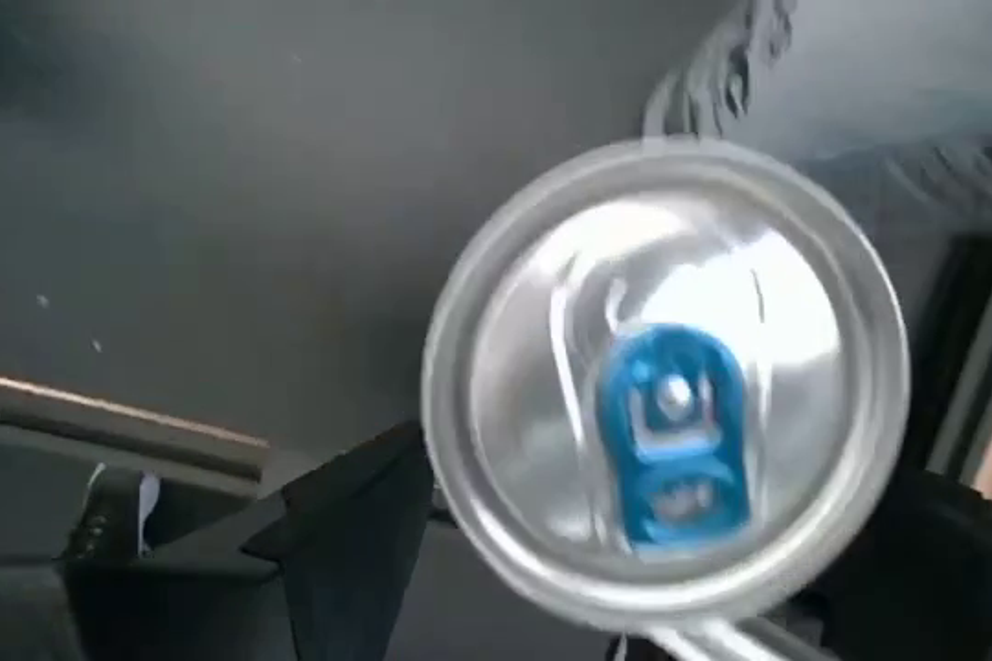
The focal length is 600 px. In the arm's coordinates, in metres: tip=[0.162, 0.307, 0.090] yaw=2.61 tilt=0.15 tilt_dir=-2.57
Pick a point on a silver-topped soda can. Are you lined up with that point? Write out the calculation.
Silver-topped soda can: at (667, 379)
Going straight down, the gripper lands at: (608, 435)
Offset right in the image ~ 0.000 m
Offset up in the image ~ 0.023 m
Image right, in the arm's axes = (cos(yaw), sin(yaw)) = (cos(2.61), sin(2.61)) = (-0.862, 0.507)
Image up, in the arm's axes = (-sin(yaw), cos(yaw)) = (-0.507, -0.862)
Move = offset right * image right + offset up * image up = 0.000 * (-0.862, 0.507) + 0.023 * (-0.507, -0.862) = (-0.012, -0.020) m
Target = tip + move = (0.162, 0.307) + (-0.012, -0.020) = (0.150, 0.287) m
Distance to move = sqrt((-0.012)**2 + (-0.020)**2) = 0.023 m
Lined up (within 0.02 m)? 0.023 >= 0.02, so no
